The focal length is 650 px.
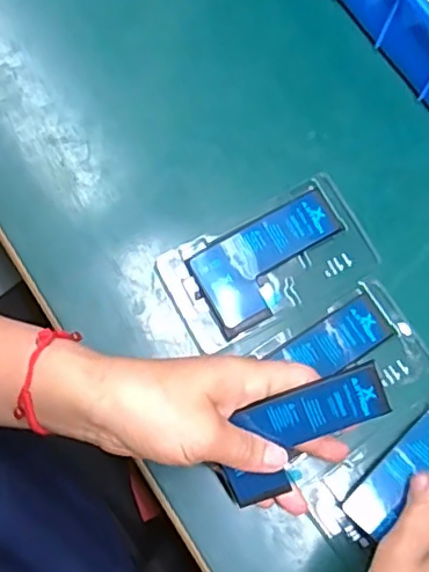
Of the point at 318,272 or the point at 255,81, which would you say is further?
the point at 255,81

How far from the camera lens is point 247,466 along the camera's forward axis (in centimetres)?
33.6

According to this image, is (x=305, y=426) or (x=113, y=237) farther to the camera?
(x=113, y=237)

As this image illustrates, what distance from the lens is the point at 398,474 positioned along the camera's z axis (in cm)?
38.4

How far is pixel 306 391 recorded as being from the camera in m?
0.35

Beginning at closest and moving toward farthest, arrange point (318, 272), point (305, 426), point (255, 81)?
point (305, 426) < point (318, 272) < point (255, 81)

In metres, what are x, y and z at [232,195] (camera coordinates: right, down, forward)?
(0.012, -0.058, 0.430)

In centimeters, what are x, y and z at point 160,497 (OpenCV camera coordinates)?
(-3.2, 12.7, 37.8)

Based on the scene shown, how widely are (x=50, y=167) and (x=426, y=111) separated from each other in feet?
0.84

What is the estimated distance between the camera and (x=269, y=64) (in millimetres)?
459

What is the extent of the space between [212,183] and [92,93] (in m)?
0.11

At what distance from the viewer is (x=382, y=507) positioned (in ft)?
1.24

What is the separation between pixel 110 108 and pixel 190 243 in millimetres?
111

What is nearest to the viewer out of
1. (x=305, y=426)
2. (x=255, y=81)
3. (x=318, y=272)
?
(x=305, y=426)

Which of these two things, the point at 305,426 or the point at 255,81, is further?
the point at 255,81

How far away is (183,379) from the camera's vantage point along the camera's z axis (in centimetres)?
32.6

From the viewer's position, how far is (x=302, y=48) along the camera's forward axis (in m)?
0.46

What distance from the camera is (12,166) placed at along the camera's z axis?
0.44 m

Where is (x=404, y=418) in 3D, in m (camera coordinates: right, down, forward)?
(0.115, 0.082, 0.394)

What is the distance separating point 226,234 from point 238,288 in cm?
3.7

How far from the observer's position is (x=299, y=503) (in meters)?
0.37

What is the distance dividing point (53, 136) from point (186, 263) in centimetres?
12.8

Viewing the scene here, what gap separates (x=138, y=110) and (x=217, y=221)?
9.7cm
